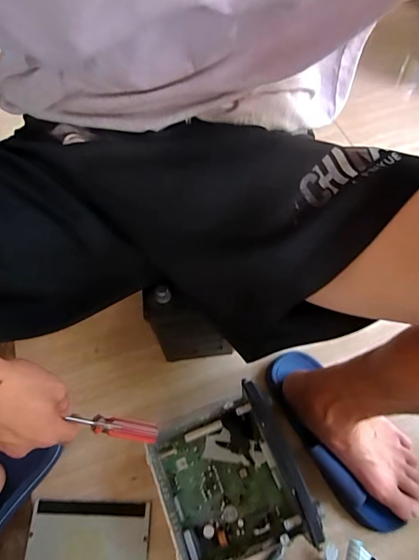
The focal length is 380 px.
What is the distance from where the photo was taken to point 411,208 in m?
0.29

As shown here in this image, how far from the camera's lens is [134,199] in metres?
0.37

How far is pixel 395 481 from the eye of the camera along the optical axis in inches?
19.67

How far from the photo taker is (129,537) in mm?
516

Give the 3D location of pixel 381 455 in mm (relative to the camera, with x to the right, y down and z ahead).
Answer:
(235, 240, 508)

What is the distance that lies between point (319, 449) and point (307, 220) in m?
0.35

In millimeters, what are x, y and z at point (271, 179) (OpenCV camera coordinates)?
(55, -89, 350)

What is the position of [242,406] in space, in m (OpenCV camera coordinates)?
(0.045, 0.174, 0.513)

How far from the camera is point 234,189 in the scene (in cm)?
36.3

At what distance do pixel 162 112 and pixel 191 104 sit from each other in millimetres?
25

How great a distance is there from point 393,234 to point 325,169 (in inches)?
3.30

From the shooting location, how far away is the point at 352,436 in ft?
1.64

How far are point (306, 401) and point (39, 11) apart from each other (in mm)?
500

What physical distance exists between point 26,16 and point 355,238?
0.28m

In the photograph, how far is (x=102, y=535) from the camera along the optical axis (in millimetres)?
513

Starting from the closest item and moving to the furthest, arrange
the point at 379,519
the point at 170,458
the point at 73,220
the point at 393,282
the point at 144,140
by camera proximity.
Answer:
the point at 393,282
the point at 144,140
the point at 73,220
the point at 379,519
the point at 170,458

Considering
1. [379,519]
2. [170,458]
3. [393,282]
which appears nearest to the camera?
[393,282]

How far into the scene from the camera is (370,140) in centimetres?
91.7

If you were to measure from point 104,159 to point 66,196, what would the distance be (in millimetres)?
63

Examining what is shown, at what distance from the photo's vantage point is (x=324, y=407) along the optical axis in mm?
495

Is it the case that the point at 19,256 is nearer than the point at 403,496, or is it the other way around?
the point at 19,256

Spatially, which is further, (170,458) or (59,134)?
(170,458)
